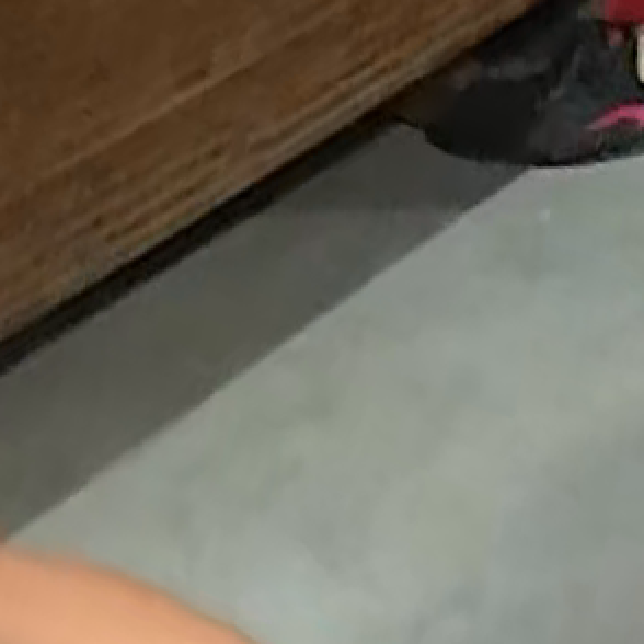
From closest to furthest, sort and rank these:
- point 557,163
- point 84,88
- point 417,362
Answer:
point 84,88 → point 417,362 → point 557,163

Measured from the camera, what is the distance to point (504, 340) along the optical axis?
968 mm

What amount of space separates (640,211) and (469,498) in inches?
12.24

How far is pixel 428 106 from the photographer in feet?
4.092

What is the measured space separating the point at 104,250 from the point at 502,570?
0.305 metres

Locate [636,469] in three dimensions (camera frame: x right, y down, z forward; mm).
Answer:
(169, 80, 818)

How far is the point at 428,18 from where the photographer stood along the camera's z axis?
3.334ft

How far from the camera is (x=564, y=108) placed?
3.855 ft

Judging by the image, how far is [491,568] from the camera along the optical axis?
759mm

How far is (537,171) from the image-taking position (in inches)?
44.88

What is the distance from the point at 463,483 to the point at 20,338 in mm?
292

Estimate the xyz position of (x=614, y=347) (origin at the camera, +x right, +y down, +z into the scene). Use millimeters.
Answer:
(177, 15, 922)

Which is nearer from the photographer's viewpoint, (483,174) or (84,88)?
(84,88)

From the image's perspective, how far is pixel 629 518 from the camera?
786 mm

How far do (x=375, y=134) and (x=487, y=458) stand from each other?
0.456 metres

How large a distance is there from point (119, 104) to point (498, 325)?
0.289m

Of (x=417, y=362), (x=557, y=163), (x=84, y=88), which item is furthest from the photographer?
(x=557, y=163)

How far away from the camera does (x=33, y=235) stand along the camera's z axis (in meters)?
0.841

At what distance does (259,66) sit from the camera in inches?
36.08

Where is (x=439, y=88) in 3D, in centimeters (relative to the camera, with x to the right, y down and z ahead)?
(9.5, -18.8, 124.5)

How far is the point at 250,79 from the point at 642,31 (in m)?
0.327

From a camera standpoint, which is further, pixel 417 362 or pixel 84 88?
pixel 417 362

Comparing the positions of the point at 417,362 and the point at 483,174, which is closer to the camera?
the point at 417,362
